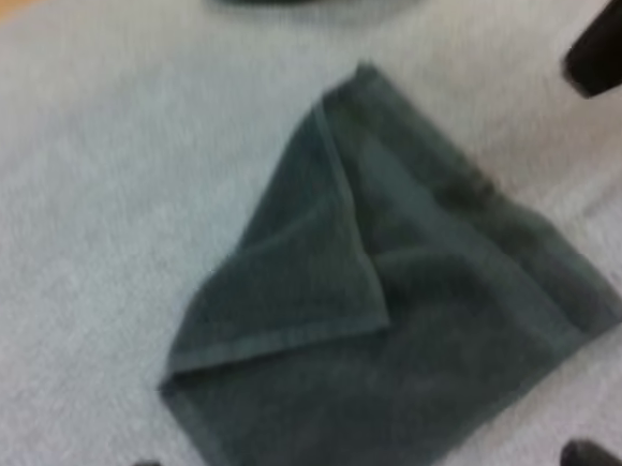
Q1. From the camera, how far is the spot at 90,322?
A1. 43.7 cm

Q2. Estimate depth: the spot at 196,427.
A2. 38.1 cm

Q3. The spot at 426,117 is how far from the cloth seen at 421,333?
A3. 19.2 cm

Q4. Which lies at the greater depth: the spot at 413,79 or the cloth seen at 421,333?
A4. the spot at 413,79

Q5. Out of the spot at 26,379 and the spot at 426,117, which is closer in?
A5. the spot at 26,379

